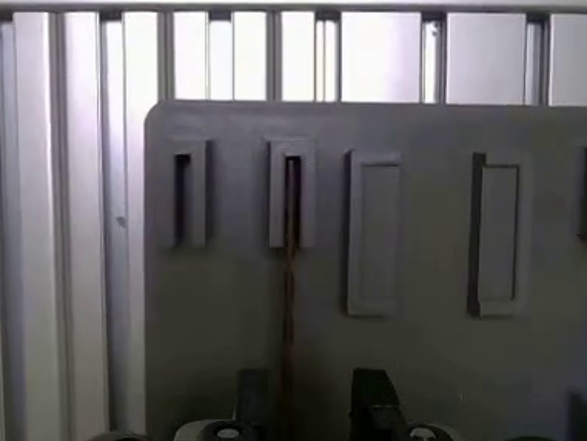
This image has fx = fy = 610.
- the depth at the spot at (550,323)?
- About 9.2 inches
- Distance of the spot at (181,384) from the lens?
- About 8.8 inches
- Could you estimate how far the spot at (8,185) is from the camera?
- About 8.7 inches
- how far away is the spot at (533,36) from the camera in this shot
- About 9.1 inches
- what depth is the spot at (401,224) at
- About 8.8 inches
- How far off is the spot at (83,224) from whoever took this picture?
- About 8.8 inches
- Range to the spot at (316,344)?
- About 8.9 inches
